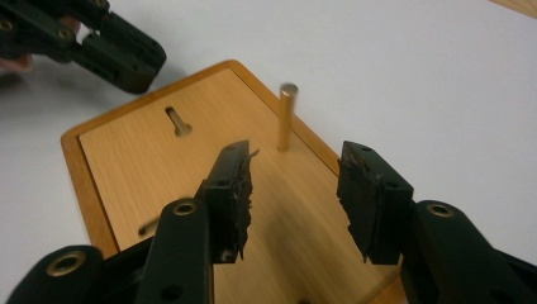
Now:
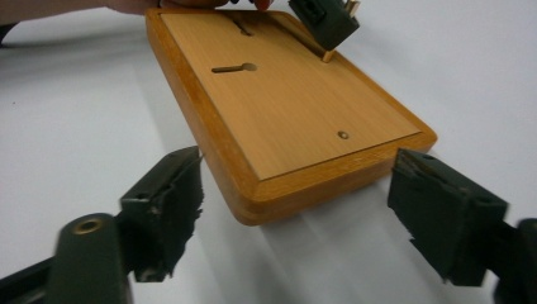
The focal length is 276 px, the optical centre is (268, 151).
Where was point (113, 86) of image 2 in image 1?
[25, 172]
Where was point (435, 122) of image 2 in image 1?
hidden
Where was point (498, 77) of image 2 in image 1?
[504, 142]
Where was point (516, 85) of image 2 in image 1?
[526, 153]
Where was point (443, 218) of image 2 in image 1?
on the gripper
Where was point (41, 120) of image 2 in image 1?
out of view
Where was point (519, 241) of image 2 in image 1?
on the gripper
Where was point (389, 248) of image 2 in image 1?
out of view
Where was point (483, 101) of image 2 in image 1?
[490, 180]
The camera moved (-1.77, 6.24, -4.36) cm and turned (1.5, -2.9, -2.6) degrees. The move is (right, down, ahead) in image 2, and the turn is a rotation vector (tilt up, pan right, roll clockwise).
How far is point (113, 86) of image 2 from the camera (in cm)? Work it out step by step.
Same point in image 1: (25, 172)
Lens distortion: small
Without the rotation = (25, 172) rotated by (-1.5, 2.9, 2.6) degrees = (48, 168)
Shift in y = 168 - 86 = 82 px
Pixels from centre = 168 - 151 = 17 px
Depth = (focal length * move down - pixels from centre * move ahead) / shift = (276 * 6.24 - 17 * (-4.36)) / 82 = (1722.24 - (-74.12)) / 82 = 1796.36 / 82 = 21.9 cm
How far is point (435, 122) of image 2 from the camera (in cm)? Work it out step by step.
Same point in image 1: hidden, so can't triangulate
Depth ≈ 18.4 cm
